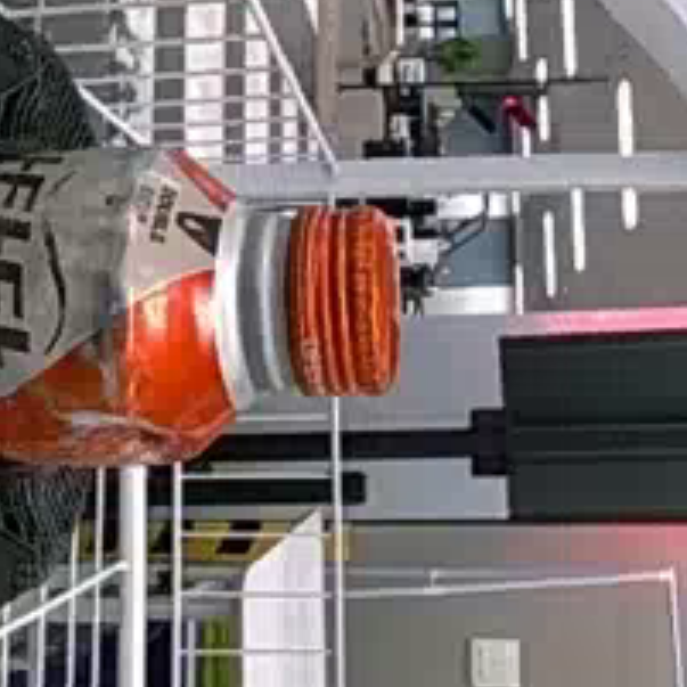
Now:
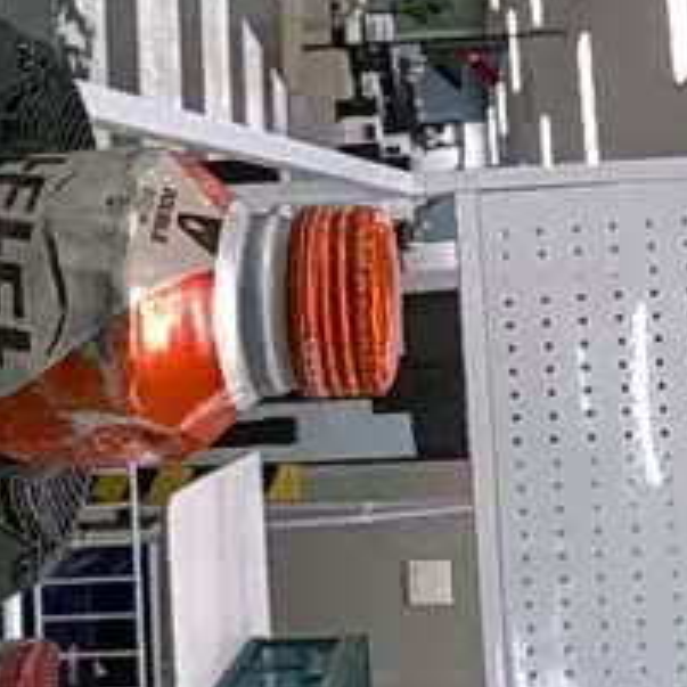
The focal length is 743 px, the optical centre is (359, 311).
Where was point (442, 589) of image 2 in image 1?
[509, 673]
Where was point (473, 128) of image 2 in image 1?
hidden
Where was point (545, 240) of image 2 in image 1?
out of view
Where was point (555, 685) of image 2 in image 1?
out of view
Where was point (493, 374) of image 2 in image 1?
out of view
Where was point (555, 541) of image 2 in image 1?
out of view
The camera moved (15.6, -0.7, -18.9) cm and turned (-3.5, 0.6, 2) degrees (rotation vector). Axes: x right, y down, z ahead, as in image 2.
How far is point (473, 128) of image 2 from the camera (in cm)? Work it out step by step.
Match in image 1: hidden, so can't triangulate
Estimated depth ≈ 764.2 cm
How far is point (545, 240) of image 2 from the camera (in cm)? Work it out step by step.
Match in image 1: out of view, so can't triangulate
Estimated depth ≈ 51.2 cm
